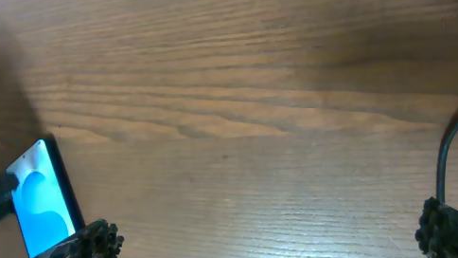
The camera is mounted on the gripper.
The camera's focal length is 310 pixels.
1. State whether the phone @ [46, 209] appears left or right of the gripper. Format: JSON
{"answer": "left"}
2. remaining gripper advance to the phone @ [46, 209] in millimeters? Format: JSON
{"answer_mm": 177}
